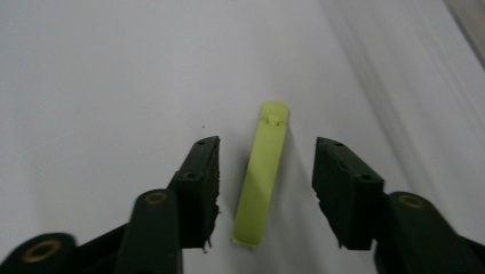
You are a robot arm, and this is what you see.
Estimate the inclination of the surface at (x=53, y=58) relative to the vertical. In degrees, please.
approx. 90 deg
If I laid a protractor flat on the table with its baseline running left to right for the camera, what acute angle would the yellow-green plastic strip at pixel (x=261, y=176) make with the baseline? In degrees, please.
approx. 76 deg
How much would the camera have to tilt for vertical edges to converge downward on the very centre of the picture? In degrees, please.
approx. 11 deg
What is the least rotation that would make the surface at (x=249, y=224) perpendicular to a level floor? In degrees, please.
approx. 87 deg
